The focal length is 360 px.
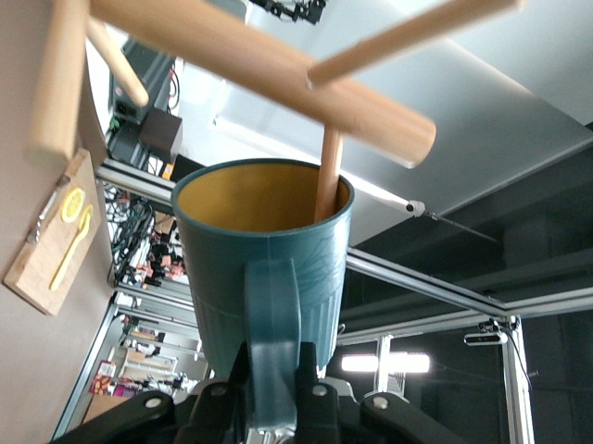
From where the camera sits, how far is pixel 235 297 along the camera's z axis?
0.139 metres

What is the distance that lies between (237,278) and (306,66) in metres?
0.100

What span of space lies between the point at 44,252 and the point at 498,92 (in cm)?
302.4

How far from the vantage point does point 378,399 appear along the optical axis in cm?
11.0

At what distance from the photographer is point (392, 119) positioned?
0.568 ft

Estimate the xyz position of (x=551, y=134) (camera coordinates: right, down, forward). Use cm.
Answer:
(210.9, -76.6, 297.2)

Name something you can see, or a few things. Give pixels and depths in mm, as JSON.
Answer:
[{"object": "thick central pole", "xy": [270, 69], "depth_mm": 159}, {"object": "cup", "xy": [261, 269], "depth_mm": 127}]

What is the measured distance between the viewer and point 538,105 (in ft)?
8.958

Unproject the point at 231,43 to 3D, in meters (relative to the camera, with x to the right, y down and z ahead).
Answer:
(-0.029, -0.078, 0.153)

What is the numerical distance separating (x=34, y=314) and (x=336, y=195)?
750 millimetres

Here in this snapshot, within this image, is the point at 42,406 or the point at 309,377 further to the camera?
the point at 42,406

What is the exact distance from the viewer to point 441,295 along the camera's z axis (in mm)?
1009

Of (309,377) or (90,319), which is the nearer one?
(309,377)

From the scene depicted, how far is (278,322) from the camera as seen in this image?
0.118 m

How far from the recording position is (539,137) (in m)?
3.010

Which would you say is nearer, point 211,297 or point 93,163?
point 211,297

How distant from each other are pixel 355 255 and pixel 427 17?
79.8cm

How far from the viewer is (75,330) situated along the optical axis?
1.173 m
